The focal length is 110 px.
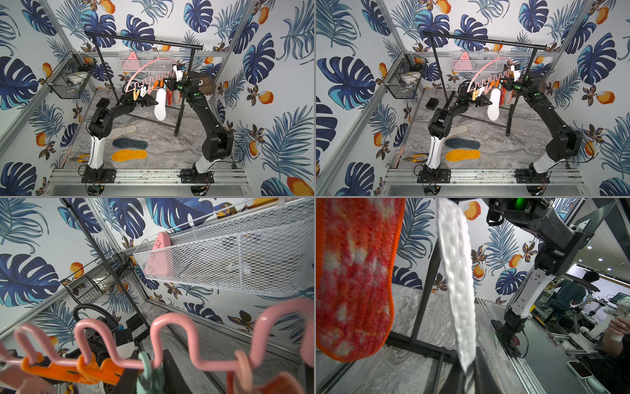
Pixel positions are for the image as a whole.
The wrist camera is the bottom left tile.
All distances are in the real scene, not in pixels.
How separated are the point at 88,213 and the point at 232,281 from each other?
77.7cm

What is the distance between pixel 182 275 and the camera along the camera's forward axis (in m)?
0.31

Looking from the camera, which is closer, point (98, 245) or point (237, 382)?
point (237, 382)

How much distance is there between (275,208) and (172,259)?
205 mm

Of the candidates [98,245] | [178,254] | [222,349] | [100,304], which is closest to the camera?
[178,254]

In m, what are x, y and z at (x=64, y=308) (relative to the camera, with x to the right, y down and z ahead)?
(-0.501, 0.076, 0.626)

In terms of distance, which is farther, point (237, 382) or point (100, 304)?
point (100, 304)

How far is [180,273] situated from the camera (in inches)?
12.38

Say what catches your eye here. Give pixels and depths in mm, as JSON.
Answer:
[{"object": "mint clip", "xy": [149, 376], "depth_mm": 69}]

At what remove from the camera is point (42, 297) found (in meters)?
0.56

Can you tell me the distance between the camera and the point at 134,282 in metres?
0.86

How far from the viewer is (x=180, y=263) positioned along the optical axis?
1.050ft

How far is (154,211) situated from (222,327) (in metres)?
0.52

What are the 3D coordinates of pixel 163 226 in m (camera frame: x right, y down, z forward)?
(0.041, -0.229, 0.401)

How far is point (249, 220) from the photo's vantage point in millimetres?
214

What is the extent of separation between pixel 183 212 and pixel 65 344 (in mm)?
866

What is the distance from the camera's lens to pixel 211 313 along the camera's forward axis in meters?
0.53

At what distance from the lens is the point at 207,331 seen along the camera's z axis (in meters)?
0.49
